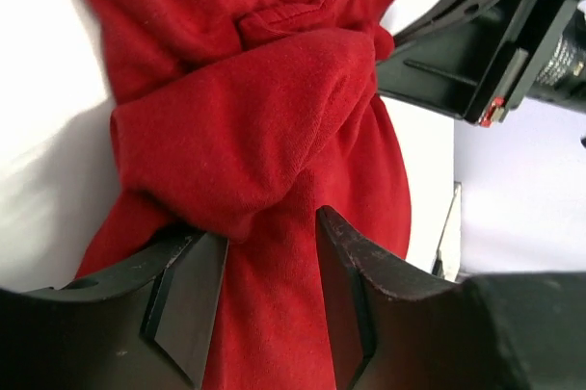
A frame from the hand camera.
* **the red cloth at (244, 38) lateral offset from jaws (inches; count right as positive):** -0.3
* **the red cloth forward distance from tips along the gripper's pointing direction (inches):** 1.9
